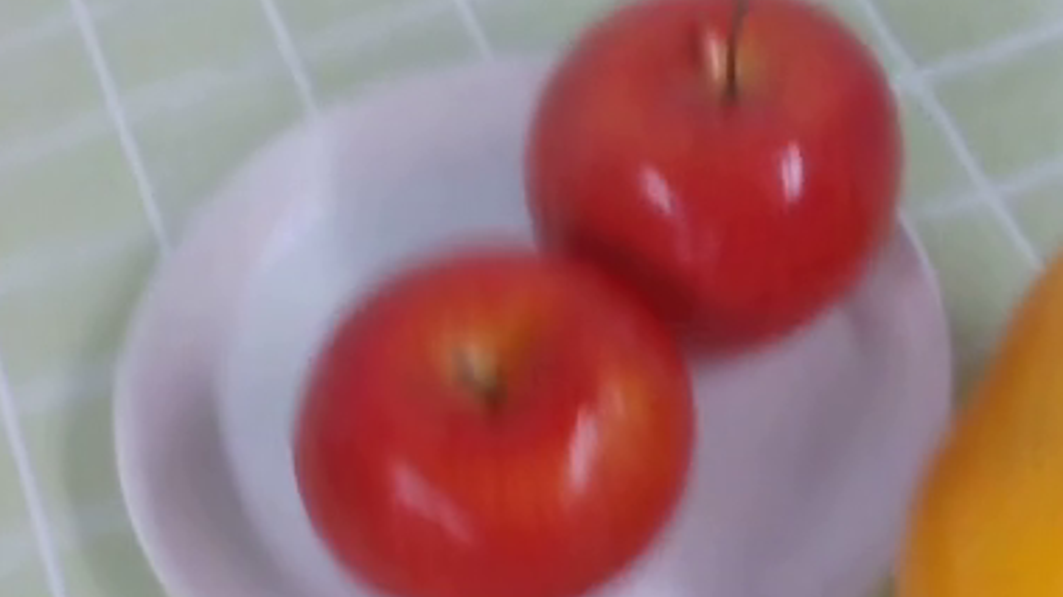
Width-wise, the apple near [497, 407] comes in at 3.1 inches.
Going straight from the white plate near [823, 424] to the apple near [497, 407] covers 4.0 inches.
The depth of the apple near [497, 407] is 12.5 inches.
